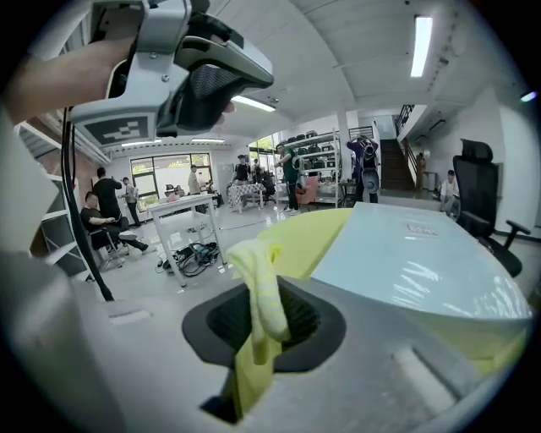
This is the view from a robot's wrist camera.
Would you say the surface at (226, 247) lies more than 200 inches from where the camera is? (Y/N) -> N.
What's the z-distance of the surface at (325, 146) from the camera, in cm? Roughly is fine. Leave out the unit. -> 292
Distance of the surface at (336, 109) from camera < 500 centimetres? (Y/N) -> Y.
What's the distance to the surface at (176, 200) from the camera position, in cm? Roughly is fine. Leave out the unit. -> 108
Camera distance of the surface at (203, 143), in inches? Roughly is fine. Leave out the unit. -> 195
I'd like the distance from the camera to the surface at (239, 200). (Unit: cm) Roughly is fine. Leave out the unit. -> 349
